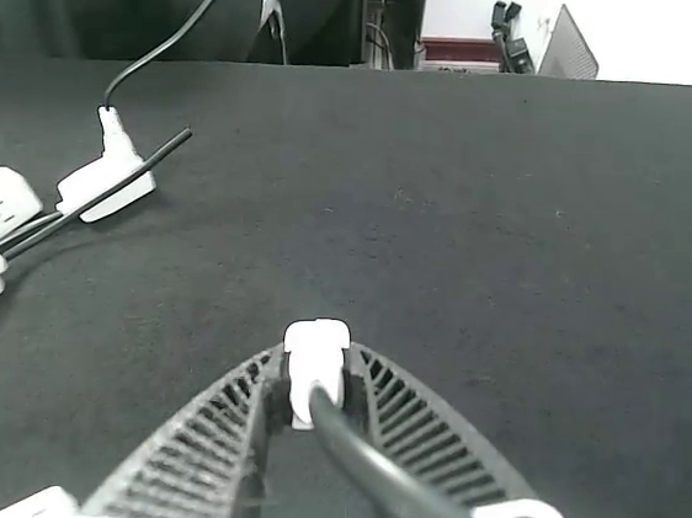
The spot at (120, 346) is at a depth of 28 cm.
Weighing the spot at (486, 335) against the small white plug near (318, 366) for camera distance, the nearer is the small white plug near (318, 366).
Measured in 3D, the distance from the spot at (612, 330) to the small white plug near (318, 366) is 22 cm.
The range from the camera to the spot at (612, 330) is 29 cm.
Between the spot at (466, 20) and the spot at (282, 60), the nearer to the camera turns out to be the spot at (282, 60).
